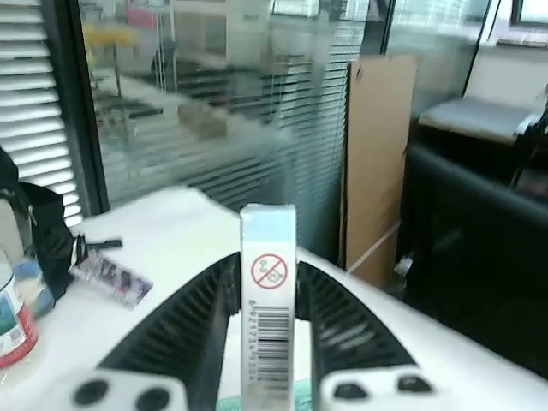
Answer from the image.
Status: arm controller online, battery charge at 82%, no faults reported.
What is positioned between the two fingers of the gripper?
A slim white box
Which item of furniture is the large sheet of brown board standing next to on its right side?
A black chair
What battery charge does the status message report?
82%
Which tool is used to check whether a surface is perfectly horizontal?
A spirit level
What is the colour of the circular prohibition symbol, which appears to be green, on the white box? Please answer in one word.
Red
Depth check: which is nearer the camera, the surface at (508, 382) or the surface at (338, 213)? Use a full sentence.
Of the surface at (508, 382) and the surface at (338, 213), the lower depth value goes to the surface at (508, 382).
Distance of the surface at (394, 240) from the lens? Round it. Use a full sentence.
The z-distance from the camera to the surface at (394, 240) is 185 cm.
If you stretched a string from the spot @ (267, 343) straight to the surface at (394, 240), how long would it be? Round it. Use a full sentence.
The vector from the spot @ (267, 343) to the surface at (394, 240) has a length of 180 cm.
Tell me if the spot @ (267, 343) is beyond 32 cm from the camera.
Nope
